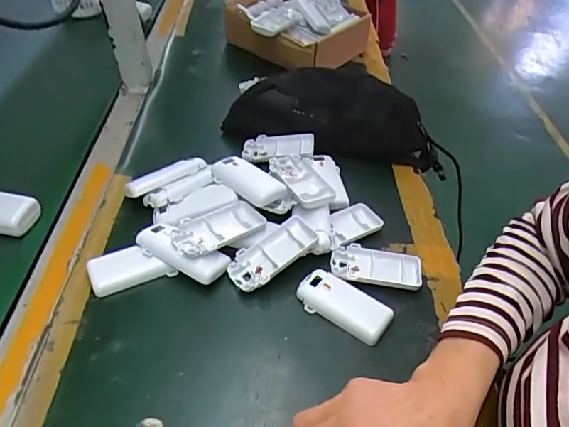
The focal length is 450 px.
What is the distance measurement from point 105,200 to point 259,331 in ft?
0.841

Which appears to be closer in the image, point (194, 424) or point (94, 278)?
point (194, 424)

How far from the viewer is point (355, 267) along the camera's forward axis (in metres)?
0.478

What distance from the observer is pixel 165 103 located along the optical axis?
749 millimetres

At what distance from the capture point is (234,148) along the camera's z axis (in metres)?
0.703

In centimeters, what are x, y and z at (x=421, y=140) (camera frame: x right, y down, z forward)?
(19.7, -10.5, 62.7)

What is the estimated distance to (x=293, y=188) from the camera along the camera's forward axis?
52.0cm

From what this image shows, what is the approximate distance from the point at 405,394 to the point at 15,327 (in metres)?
0.345

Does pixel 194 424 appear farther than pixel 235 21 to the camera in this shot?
No

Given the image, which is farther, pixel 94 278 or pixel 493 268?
pixel 94 278

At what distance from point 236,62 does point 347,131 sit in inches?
17.15

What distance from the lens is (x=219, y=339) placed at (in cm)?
41.8

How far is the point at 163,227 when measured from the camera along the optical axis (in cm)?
48.9

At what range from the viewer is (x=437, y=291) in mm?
459

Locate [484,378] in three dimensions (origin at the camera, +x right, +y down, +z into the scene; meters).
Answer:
(0.135, 0.112, 0.287)

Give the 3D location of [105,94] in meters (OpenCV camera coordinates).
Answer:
(-0.274, -0.184, 0.737)

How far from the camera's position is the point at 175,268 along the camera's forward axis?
46.4cm

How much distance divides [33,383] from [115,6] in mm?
521

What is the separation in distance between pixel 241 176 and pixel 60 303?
22.1 centimetres

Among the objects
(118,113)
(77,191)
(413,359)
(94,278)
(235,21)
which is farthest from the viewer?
(235,21)

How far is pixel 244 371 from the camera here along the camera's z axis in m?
0.394

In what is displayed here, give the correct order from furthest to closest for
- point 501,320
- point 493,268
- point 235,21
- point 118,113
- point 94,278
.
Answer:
point 235,21, point 118,113, point 94,278, point 493,268, point 501,320

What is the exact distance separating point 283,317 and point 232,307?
0.050m
